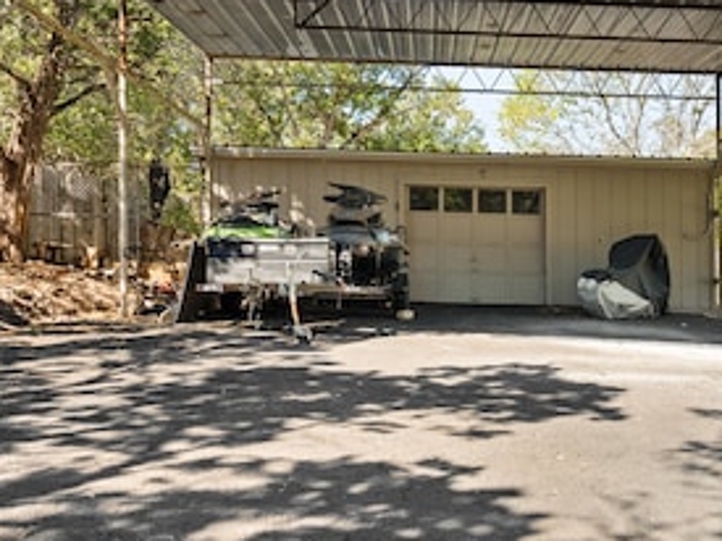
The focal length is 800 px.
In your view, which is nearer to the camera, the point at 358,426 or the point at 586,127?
the point at 358,426

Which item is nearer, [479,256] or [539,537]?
[539,537]

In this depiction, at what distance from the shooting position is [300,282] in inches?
377

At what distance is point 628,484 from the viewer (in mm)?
4126

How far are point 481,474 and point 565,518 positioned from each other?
749 mm

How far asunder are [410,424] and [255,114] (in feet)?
62.0

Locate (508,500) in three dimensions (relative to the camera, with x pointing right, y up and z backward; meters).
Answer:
(0.73, -1.10, -3.94)

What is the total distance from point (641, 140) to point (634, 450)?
26272mm

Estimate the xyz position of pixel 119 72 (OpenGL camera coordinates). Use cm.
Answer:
(-311, 267, -1127)

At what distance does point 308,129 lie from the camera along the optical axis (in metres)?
24.8

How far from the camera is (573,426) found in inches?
212

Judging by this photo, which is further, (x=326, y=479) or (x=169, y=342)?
(x=169, y=342)

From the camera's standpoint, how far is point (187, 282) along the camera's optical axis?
10.8 meters

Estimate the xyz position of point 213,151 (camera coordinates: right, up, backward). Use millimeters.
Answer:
(-2524, 2180, -15005)

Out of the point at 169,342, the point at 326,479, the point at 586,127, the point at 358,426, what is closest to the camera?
the point at 326,479

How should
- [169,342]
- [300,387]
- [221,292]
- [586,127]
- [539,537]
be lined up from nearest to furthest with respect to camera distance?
[539,537], [300,387], [169,342], [221,292], [586,127]

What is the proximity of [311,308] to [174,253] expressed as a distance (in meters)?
5.76

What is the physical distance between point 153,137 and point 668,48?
13.4m

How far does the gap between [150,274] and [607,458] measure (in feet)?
41.4

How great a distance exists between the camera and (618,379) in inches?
281

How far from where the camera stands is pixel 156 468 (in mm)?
4508

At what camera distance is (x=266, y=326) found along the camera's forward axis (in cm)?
1060

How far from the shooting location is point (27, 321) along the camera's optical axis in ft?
34.6
